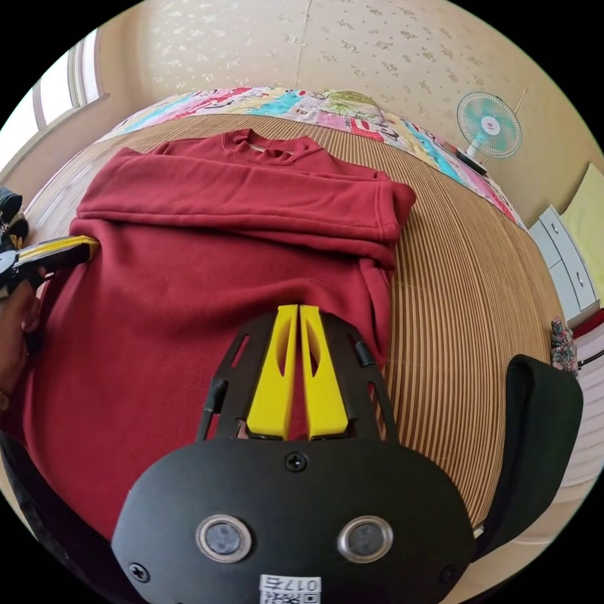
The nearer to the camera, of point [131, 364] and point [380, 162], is point [131, 364].
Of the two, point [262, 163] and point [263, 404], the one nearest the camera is point [263, 404].
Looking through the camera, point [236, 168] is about 25.9 centimetres away.
